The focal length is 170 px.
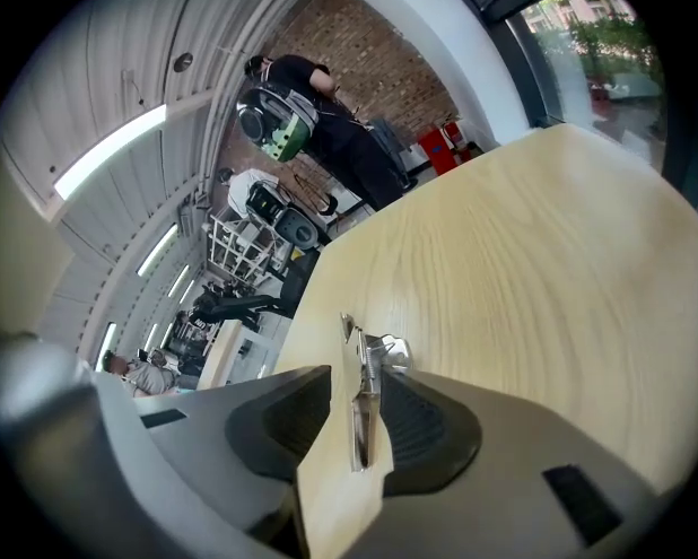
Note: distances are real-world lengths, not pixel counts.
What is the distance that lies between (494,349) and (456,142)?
7.212 feet

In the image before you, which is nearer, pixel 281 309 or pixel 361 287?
pixel 361 287

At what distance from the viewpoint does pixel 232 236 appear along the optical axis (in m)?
3.436

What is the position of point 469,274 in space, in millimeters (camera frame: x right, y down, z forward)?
(116, -5, 144)

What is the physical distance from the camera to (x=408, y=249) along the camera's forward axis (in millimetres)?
232

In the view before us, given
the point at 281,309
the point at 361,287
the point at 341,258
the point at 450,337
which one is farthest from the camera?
the point at 281,309

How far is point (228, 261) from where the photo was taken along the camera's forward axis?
427.6 cm

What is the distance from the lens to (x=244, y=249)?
144.06 inches

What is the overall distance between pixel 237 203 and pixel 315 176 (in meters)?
1.436

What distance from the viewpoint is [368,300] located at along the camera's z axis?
0.233 meters

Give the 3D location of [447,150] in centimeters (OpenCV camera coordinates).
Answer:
(77.6, -102.5, 105.1)

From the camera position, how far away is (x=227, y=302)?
1.095 metres

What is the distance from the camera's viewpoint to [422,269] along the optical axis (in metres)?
0.193

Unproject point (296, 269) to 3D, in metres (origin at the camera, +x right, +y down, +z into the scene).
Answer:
(-0.404, -0.079, 1.284)

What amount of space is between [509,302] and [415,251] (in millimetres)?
133

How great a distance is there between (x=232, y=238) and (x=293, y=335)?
13.857ft

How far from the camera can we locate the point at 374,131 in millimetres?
1458

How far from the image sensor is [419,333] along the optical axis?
15.2 centimetres

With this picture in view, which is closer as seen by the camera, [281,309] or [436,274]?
[436,274]

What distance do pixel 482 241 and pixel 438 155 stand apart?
147.1cm

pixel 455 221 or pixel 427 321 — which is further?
pixel 455 221

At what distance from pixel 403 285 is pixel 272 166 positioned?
3214mm

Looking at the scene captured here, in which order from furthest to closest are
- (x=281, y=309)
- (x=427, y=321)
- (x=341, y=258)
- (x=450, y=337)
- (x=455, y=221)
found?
1. (x=281, y=309)
2. (x=341, y=258)
3. (x=455, y=221)
4. (x=427, y=321)
5. (x=450, y=337)
